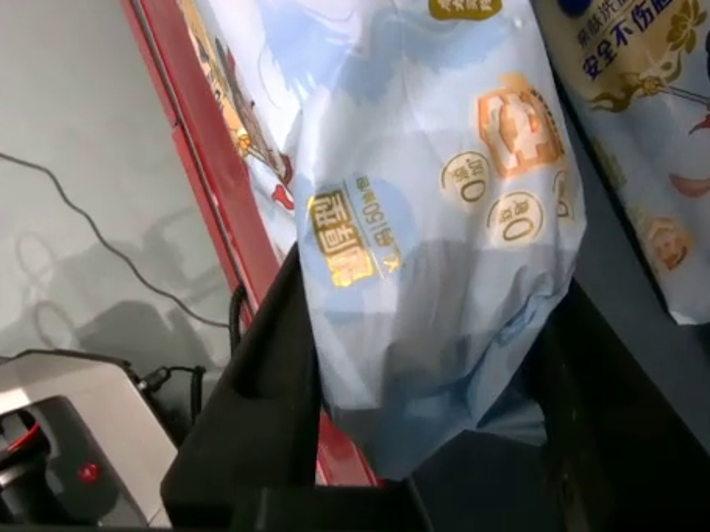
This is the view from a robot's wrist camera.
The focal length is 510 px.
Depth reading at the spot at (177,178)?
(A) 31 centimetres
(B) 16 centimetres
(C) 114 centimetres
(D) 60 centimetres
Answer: C
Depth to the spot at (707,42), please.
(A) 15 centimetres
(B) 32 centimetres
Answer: A
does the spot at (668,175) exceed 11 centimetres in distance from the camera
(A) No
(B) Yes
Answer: B
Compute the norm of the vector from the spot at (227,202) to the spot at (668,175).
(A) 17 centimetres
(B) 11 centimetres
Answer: A
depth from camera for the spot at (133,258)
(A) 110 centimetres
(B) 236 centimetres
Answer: A
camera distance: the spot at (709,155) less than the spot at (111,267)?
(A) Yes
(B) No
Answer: A
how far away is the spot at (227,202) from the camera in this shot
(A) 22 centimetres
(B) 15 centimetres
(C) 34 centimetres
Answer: A
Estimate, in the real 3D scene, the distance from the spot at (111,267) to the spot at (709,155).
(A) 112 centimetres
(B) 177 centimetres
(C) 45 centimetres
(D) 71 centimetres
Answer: A
